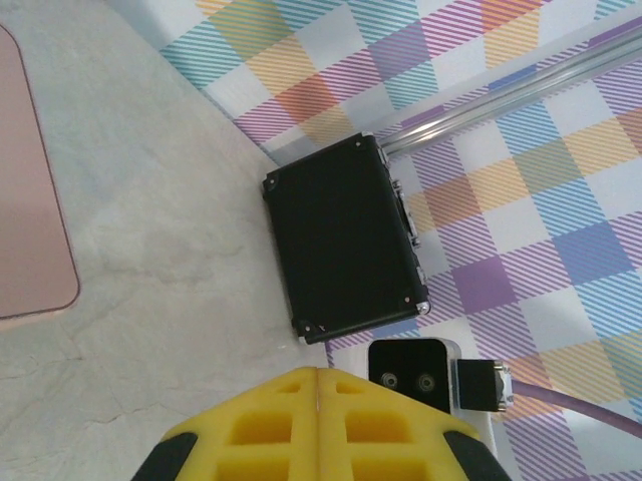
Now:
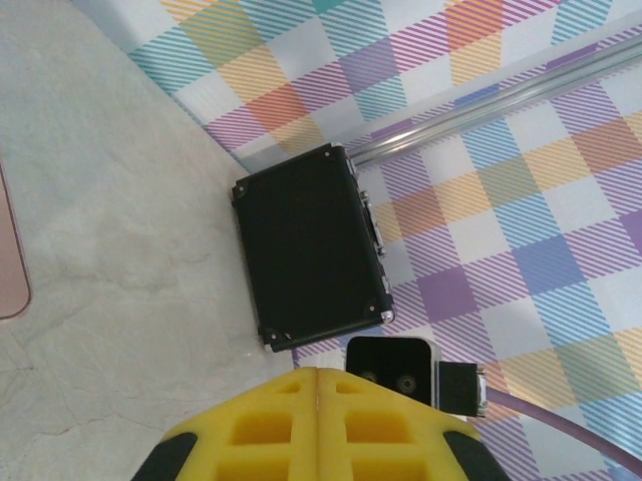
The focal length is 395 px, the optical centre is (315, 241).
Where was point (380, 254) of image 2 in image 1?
[414, 244]
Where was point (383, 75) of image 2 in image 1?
[414, 61]
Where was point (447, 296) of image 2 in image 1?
[484, 286]
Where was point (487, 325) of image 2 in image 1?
[526, 316]
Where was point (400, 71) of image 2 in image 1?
[432, 56]
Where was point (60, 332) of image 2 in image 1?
[105, 324]
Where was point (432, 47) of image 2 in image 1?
[465, 29]
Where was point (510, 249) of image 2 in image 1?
[550, 237]
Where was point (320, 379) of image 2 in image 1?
on the gripper
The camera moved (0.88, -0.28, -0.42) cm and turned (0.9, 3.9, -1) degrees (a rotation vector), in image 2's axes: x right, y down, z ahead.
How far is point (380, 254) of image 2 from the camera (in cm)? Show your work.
Same point in image 1: (414, 244)
Lens distortion: small
With the camera's turn undone = (414, 244) rotated by (-0.9, -3.9, 1) degrees = (386, 252)
Disparity in x = 386 − 380 = 6 px, too small to triangulate
Estimated depth ≈ 59.8 cm
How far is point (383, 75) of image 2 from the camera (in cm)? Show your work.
Same point in image 1: (414, 61)
Lens distortion: small
With the camera's turn undone = (414, 61) rotated by (-0.9, -3.9, 1) degrees = (388, 72)
Disparity in x = 388 − 383 = 5 px, too small to triangulate
Estimated depth ≈ 69.1 cm
